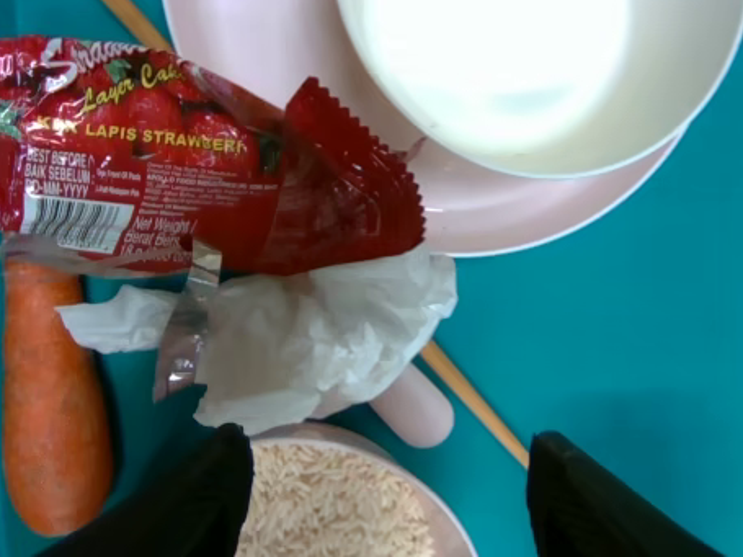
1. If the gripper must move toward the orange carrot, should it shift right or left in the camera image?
left
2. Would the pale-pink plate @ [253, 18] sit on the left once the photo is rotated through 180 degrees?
no
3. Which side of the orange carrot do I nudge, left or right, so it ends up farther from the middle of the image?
right
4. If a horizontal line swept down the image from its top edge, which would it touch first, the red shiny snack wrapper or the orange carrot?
the red shiny snack wrapper
